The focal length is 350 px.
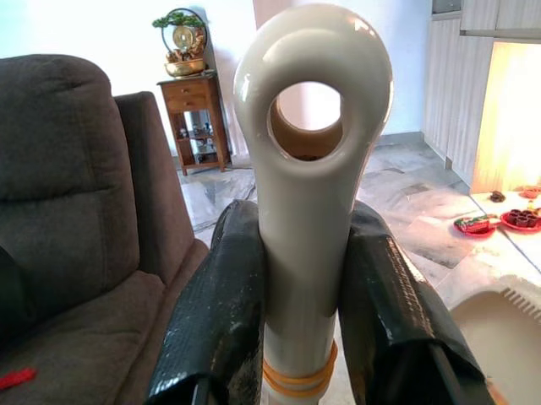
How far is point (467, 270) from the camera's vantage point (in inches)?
51.98

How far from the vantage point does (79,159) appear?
60.1cm

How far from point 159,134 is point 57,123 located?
0.834 ft

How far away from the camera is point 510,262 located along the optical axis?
1.327 meters

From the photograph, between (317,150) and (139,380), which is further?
(139,380)

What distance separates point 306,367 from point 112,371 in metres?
0.544

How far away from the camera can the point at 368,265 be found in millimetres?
70

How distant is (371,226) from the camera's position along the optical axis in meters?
0.082

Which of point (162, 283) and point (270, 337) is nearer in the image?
point (270, 337)

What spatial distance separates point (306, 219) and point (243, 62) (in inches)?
1.24

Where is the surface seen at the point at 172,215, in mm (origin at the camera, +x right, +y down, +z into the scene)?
(-241, 35, 826)

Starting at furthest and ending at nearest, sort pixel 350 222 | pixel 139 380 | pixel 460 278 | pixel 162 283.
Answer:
pixel 460 278
pixel 162 283
pixel 139 380
pixel 350 222

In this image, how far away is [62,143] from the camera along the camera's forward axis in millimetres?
586

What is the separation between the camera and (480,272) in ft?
4.272

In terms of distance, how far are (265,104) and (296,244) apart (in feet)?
0.093

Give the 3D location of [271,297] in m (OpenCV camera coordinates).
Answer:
(0.000, 0.023, 0.081)

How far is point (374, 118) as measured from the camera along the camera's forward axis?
6.3 centimetres

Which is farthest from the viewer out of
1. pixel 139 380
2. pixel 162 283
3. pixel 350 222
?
pixel 162 283

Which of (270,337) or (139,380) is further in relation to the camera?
(139,380)

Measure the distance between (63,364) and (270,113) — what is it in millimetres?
597

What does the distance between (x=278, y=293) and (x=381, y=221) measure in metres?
0.034

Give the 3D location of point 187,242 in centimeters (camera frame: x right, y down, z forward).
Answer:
(-21.8, 10.6, 88.1)

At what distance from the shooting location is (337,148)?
6.4 centimetres
